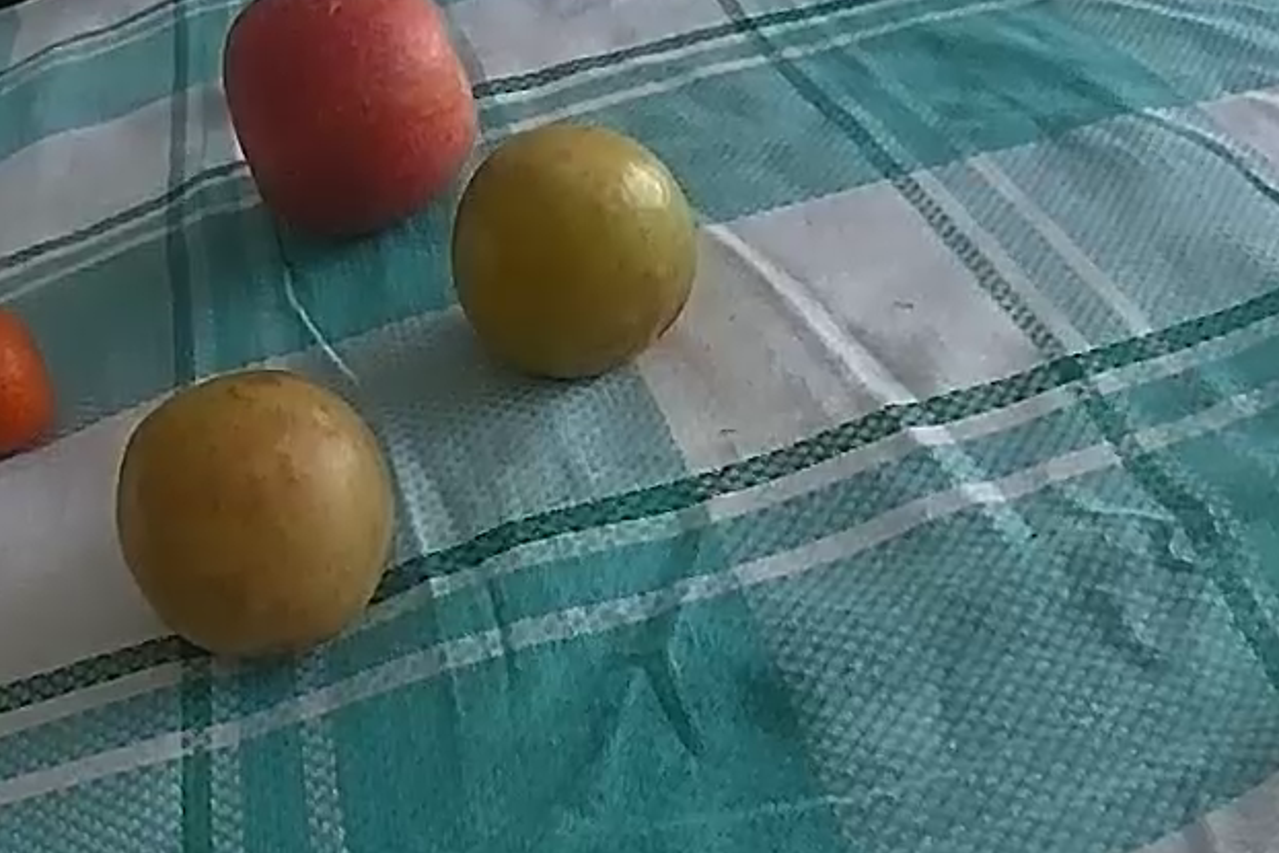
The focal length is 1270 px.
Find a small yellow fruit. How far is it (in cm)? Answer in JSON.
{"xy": [570, 233], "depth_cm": 23.4}
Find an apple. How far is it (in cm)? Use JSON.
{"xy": [342, 77], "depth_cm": 27.5}
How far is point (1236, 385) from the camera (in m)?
0.216
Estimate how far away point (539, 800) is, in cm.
19.4
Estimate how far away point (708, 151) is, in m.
0.310
